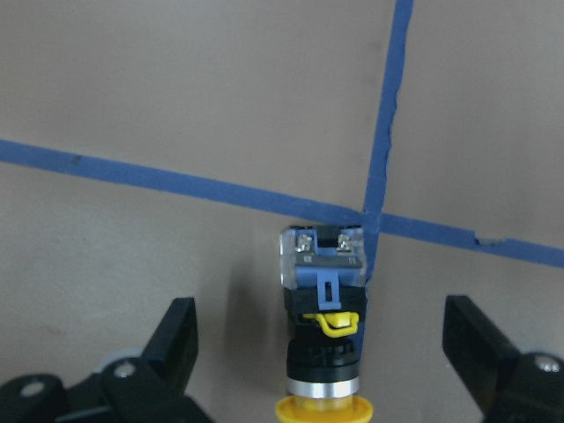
Operator: Check whether the distance from the camera to the spot at (431, 368) exceeds 40 cm.
Robot: No
Operator: The spot at (203, 241) — depth? Answer in a sentence.
Robot: Seen from the camera, the spot at (203, 241) lies at a depth of 18.6 cm.
Operator: What is the depth value of the spot at (505, 312)? Answer in a sentence.
Robot: The distance between the camera and the spot at (505, 312) comes out to 19.9 cm.
Operator: I want to know how far the spot at (365, 78) is from the camera. Answer in a sentence.
Robot: In camera coordinates, the spot at (365, 78) has a depth of 20.8 cm.
Operator: If I'm looking through this camera, how far away is the spot at (89, 44)? Answer in a sentence.
Robot: The picture puts the spot at (89, 44) at a depth of 19.3 cm.
Operator: camera to the spot at (40, 212) distance pls
Answer in a sentence.
Robot: The distance from the camera to the spot at (40, 212) is 17.9 cm.
Operator: Estimate how far from the lens the spot at (481, 120) is. Answer in a sentence.
Robot: The range from the camera to the spot at (481, 120) is 21.3 cm.
Operator: What's the straight distance from the spot at (89, 44) over to the spot at (203, 241)? Answer in a sentence.
Robot: The spot at (203, 241) lies at a distance from the spot at (89, 44) of about 10.7 cm.
